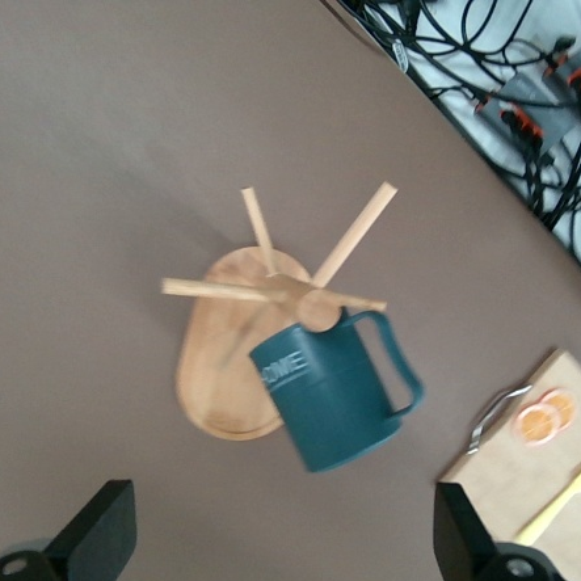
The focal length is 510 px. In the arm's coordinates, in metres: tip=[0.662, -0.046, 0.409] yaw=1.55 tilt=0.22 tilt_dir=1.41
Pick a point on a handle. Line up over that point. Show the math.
Handle: at (386, 331)
Going straight down, the gripper lands at: (225, 336)
Offset right in the picture ~ 0.106 m
Offset up in the picture ~ 0.029 m
Picture right, in the arm's axes = (cos(yaw), sin(yaw)) = (cos(1.55), sin(1.55)) = (0.021, 1.000)
Picture up, in the arm's axes = (-sin(yaw), cos(yaw)) = (-1.000, 0.021)
Move = offset right * picture right + offset up * picture up = 0.106 * (0.021, 1.000) + 0.029 * (-1.000, 0.021) = (-0.027, 0.107) m
New position = tip + move = (0.662, -0.046) + (-0.027, 0.107) = (0.635, 0.061) m
Distance to move = sqrt((-0.027)**2 + 0.107**2) = 0.110 m
Lined up already (within 0.02 m)? 0.110 >= 0.02, so no
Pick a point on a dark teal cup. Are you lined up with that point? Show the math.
Dark teal cup: at (319, 377)
Going straight down, the gripper lands at: (225, 336)
Offset right in the picture ~ 0.051 m
Offset up in the picture ~ 0.004 m
Picture right, in the arm's axes = (cos(yaw), sin(yaw)) = (cos(1.55), sin(1.55)) = (0.021, 1.000)
Picture up, in the arm's axes = (-sin(yaw), cos(yaw)) = (-1.000, 0.021)
Move = offset right * picture right + offset up * picture up = 0.051 * (0.021, 1.000) + 0.004 * (-1.000, 0.021) = (-0.003, 0.051) m
New position = tip + move = (0.662, -0.046) + (-0.003, 0.051) = (0.659, 0.005) m
Distance to move = sqrt((-0.003)**2 + 0.051**2) = 0.051 m
Lined up (within 0.02 m)? 0.051 >= 0.02, so no
